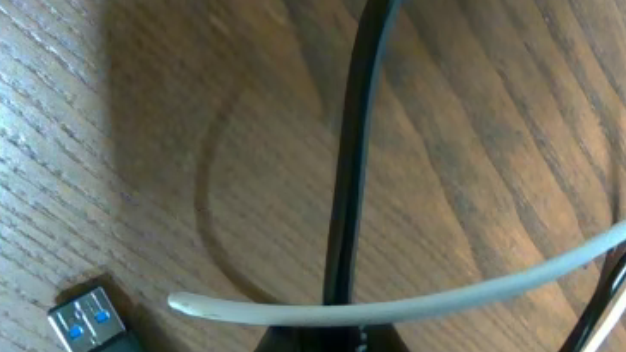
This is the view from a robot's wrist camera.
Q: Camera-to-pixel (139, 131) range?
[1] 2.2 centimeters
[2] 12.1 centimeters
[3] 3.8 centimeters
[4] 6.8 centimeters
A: [2]
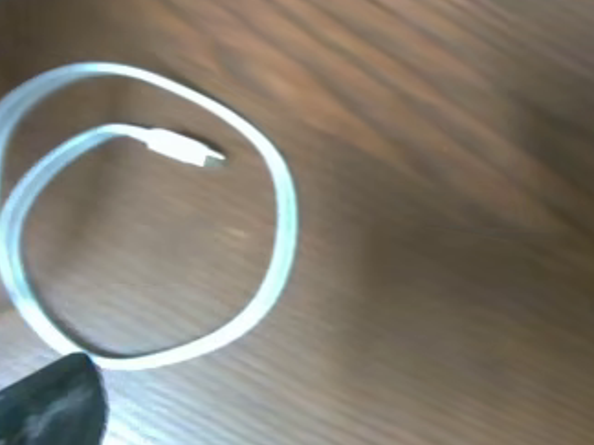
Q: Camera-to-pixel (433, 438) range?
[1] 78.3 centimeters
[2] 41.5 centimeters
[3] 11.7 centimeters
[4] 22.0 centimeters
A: [4]
